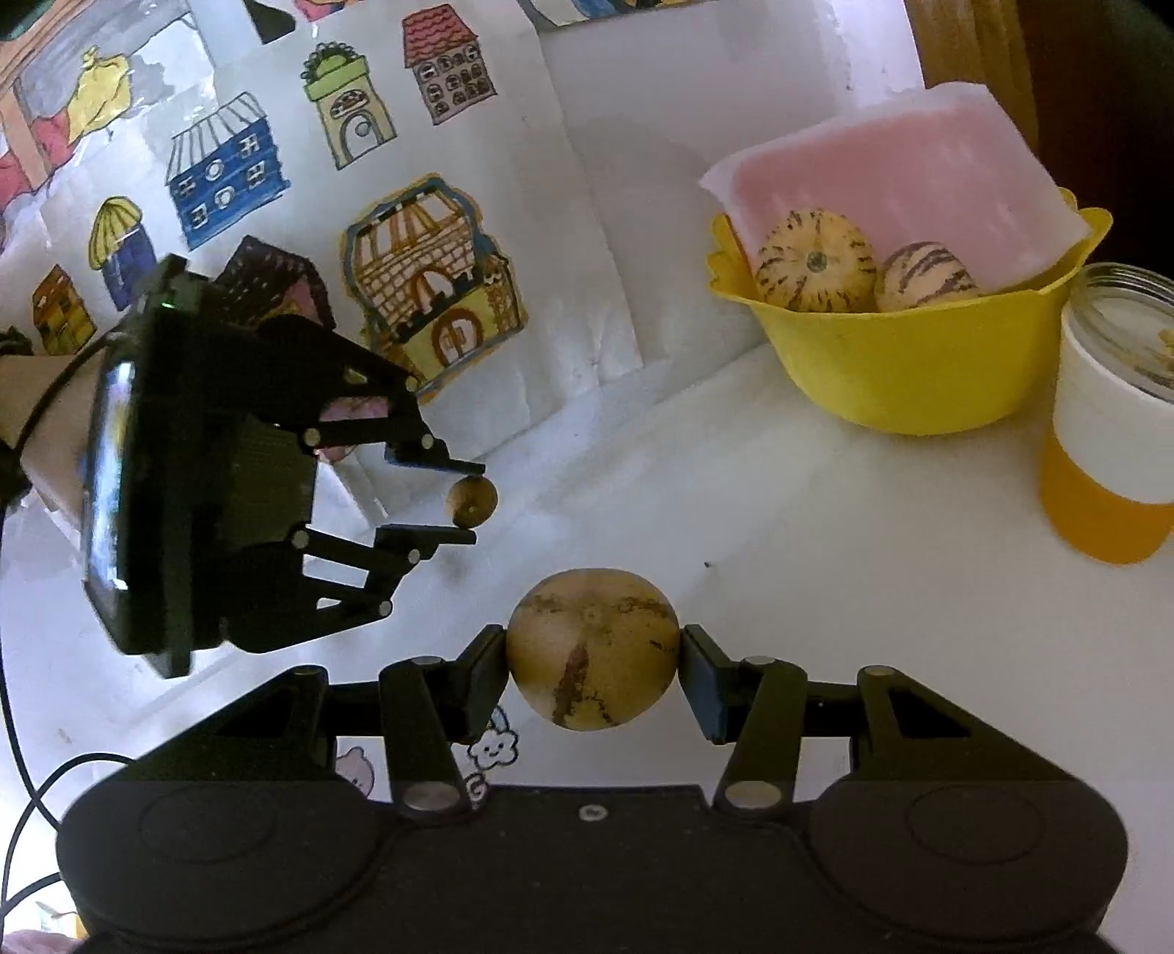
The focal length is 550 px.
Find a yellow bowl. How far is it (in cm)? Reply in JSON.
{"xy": [960, 365], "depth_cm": 17.9}
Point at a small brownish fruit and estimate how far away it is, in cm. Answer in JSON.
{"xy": [593, 641], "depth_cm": 12.0}
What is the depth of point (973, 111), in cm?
15.8
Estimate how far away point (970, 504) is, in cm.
20.8
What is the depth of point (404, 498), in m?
0.299
